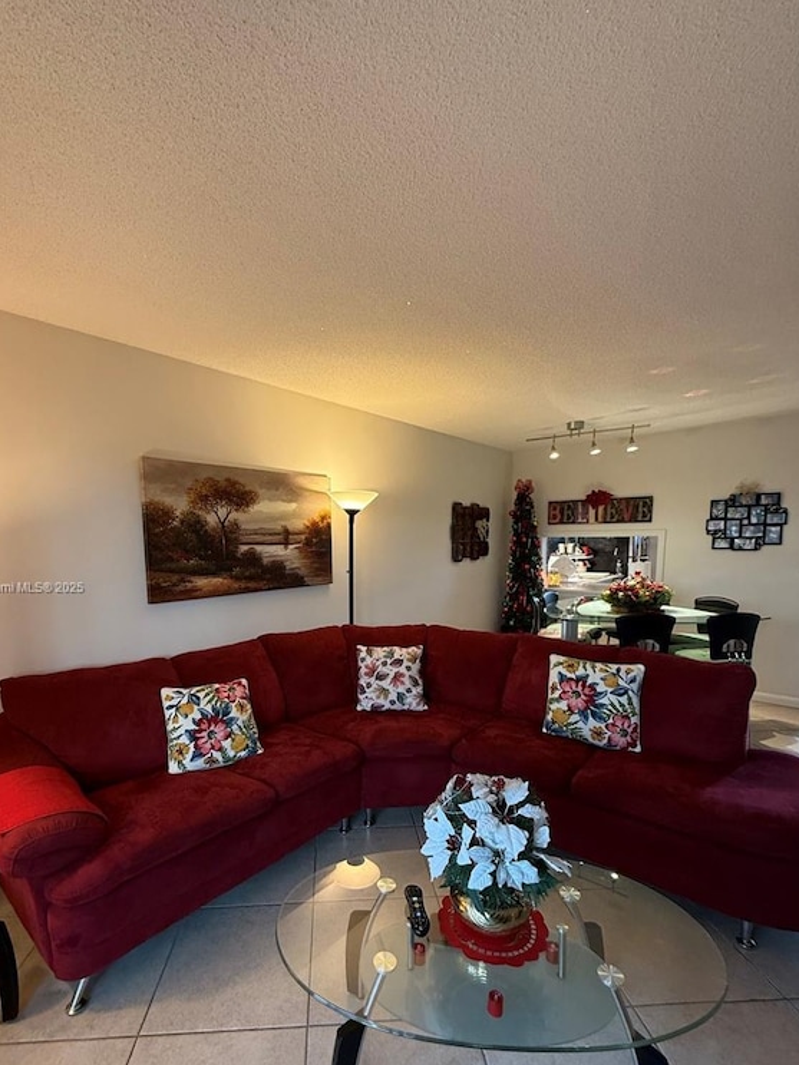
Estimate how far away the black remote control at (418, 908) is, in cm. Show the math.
Edges: (409, 884), (423, 939)
Physical size across the line of sight ≈ 16.9 cm
Size in the image = sqrt((423 - 409)^2 + (939 - 884)^2) = 57 px
Focal length ≈ 500 px
Depth = focal length * physical size / size in the image = 500 * 16.9 / 57 = 148.2 cm
